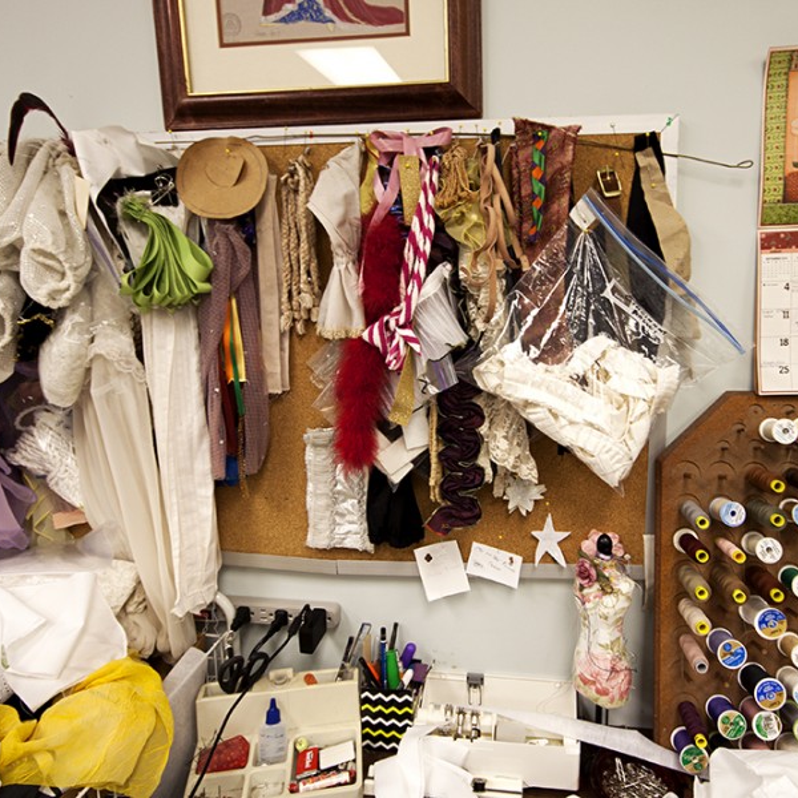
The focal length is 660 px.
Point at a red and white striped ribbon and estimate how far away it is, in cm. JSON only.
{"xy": [410, 275], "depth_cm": 77.0}
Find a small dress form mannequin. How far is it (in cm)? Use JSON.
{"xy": [603, 621], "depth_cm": 80.5}
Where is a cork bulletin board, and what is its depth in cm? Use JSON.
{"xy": [294, 415], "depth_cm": 89.2}
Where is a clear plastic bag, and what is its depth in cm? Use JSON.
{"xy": [599, 341], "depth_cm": 74.7}
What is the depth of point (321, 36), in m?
0.83
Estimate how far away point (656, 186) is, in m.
0.79
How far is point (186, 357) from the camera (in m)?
0.84
